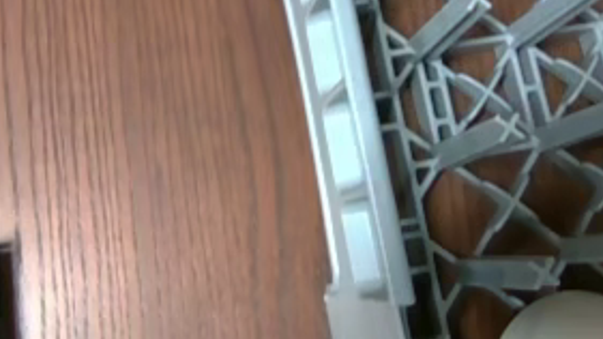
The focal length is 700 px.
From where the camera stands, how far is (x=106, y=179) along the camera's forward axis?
0.33m

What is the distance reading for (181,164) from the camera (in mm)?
332

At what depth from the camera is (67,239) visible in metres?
0.32

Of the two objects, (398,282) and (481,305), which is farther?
(481,305)

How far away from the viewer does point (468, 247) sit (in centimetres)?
33.4

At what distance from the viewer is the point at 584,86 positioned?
1.135ft

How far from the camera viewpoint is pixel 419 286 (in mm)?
324

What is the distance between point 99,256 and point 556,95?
234mm

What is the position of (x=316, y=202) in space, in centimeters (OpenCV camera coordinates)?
(0.7, 1.5, 33.7)

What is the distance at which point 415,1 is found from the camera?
347 millimetres

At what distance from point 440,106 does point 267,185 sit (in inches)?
3.64

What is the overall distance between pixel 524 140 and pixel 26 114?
9.34 inches

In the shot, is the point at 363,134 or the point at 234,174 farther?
the point at 234,174

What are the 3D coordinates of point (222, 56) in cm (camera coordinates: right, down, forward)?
(-3.9, -5.6, 34.3)

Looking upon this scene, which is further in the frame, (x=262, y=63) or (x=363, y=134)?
(x=262, y=63)

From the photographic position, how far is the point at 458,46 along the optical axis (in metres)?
0.34

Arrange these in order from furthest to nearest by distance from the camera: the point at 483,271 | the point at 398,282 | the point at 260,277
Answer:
the point at 260,277 > the point at 483,271 > the point at 398,282

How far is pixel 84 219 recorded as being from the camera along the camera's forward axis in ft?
1.06

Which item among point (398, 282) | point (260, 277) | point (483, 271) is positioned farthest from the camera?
point (260, 277)

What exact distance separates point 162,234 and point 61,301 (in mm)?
52

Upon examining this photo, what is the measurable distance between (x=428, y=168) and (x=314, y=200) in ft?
0.18

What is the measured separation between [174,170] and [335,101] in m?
0.10

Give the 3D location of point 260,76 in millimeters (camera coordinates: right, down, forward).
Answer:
(-20, -47, 343)
